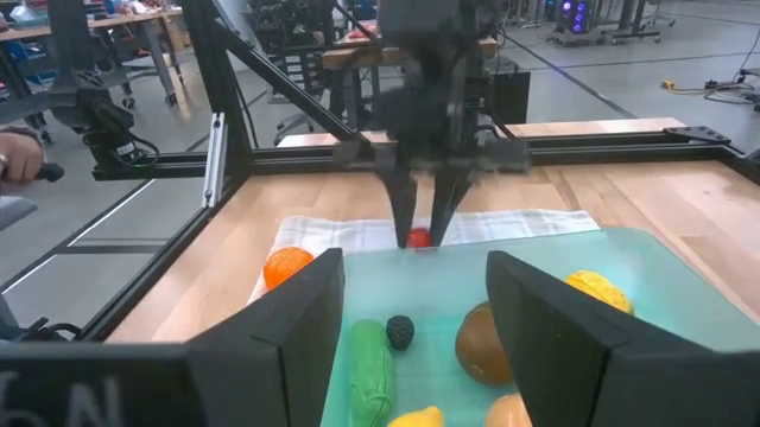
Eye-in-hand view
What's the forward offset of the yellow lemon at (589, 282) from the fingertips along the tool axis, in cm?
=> 15.8
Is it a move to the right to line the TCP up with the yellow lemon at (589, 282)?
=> Yes
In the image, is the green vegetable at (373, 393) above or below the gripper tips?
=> Below
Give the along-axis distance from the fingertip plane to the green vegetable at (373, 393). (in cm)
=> 9.6
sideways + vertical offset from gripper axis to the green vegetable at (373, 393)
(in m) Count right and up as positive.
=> -0.014, -0.143
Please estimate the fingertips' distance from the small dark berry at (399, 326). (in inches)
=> 8.3
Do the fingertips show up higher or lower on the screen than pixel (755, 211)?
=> Lower
